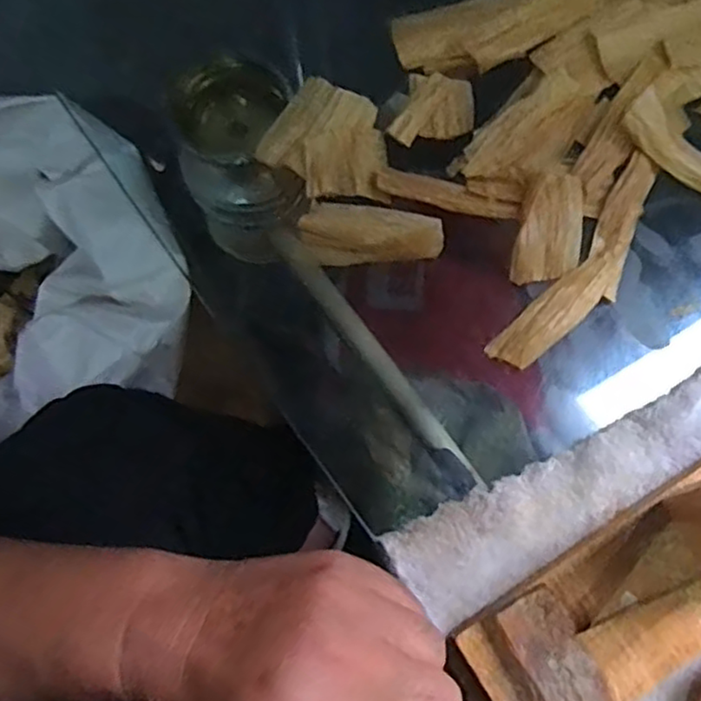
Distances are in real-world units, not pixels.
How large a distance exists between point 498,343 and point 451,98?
14.2cm

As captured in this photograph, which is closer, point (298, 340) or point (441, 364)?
point (441, 364)

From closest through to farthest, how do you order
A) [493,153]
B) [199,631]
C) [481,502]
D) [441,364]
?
1. [199,631]
2. [481,502]
3. [493,153]
4. [441,364]

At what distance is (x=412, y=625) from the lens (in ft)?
0.804

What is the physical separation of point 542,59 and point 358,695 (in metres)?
0.331

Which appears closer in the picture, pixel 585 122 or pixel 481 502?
pixel 481 502

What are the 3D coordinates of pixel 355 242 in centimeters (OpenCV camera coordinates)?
(0.2, -5.5, 35.2)

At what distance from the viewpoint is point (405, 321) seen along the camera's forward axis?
1.943 ft

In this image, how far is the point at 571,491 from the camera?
1.046ft

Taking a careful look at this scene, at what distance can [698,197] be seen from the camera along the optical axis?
360 millimetres

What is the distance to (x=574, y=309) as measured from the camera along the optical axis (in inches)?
13.16

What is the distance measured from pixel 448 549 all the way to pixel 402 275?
0.320m

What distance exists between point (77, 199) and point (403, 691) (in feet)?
1.318

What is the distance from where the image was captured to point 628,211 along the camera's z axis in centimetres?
35.0

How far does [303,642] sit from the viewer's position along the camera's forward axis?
8.70 inches

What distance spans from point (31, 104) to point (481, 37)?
0.315m

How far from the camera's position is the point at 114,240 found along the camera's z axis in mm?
489

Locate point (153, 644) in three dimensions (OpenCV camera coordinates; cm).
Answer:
(-7.0, 10.4, 24.5)

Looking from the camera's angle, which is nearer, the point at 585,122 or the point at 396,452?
the point at 585,122

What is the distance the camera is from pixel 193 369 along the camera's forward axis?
2.200ft

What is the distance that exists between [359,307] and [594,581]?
13.90 inches

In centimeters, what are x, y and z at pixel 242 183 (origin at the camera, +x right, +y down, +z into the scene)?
(-6.6, -10.2, 42.0)

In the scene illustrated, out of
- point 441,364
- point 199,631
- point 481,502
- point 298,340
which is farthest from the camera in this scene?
point 298,340
